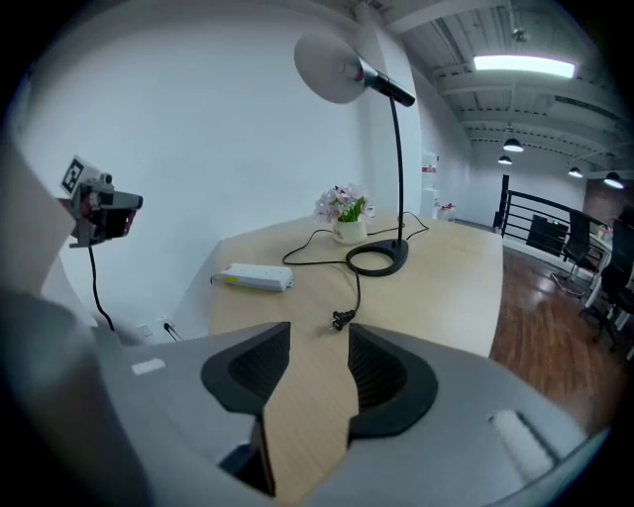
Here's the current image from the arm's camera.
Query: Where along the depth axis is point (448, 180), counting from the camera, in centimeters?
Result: approx. 221.7 cm
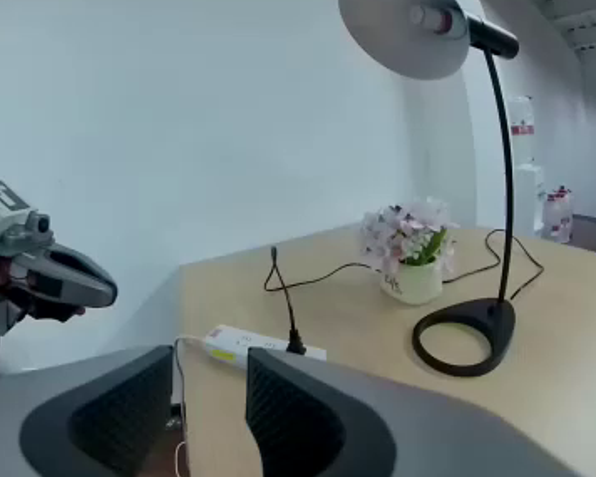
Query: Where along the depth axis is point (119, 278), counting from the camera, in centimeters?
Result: approx. 72.3 cm
